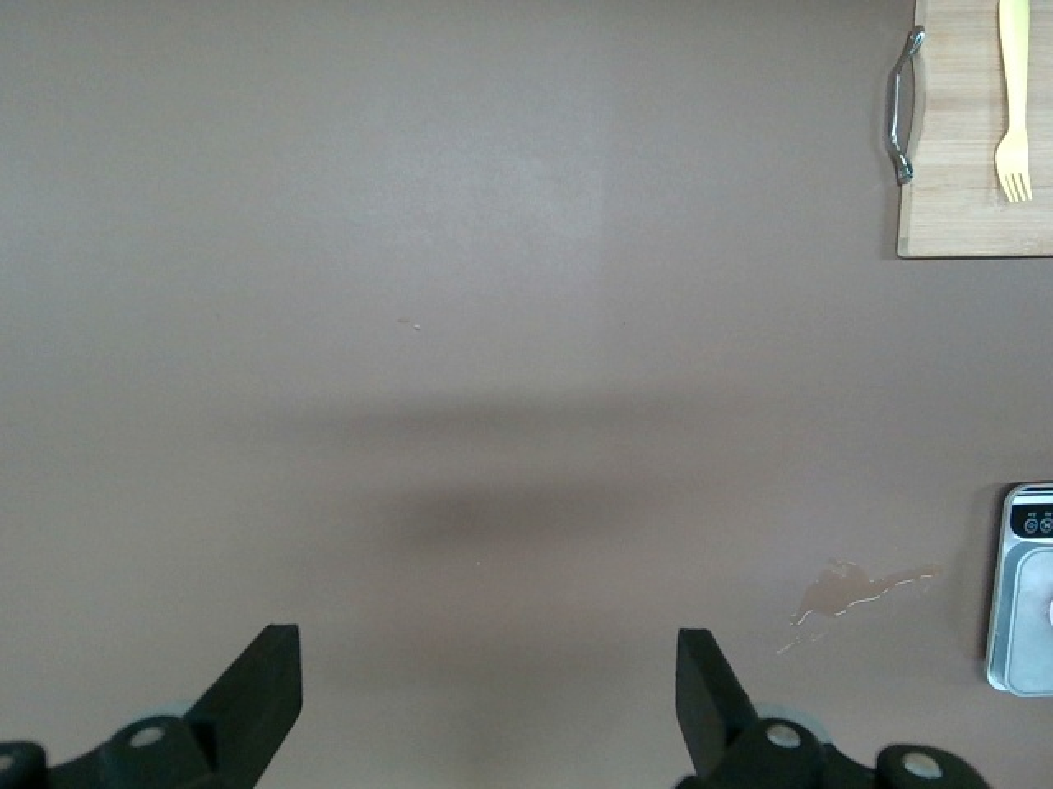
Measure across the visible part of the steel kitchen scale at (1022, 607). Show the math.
Actual size ≈ 19.8 cm
Edges: (1020, 485), (1020, 696)
Apparent size = 696 - 485 = 211 px
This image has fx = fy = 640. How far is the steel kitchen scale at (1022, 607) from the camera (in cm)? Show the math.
Distance = focal length * actual size / apparent size = 640 * 19.8 / 211 = 60.1 cm
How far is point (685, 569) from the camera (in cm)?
58.0
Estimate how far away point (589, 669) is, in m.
0.596
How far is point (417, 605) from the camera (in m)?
0.578
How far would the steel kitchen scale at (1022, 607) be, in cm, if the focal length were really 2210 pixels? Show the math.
Distance = focal length * actual size / apparent size = 2210 * 19.8 / 211 = 207.4 cm
